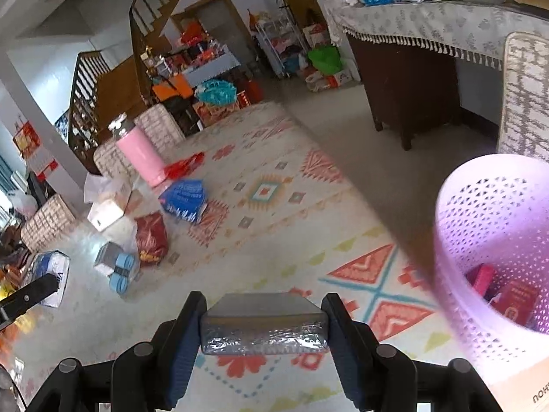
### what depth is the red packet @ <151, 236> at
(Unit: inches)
I'd estimate 14.0 in.

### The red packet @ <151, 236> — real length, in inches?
Looks like 2.9 in.

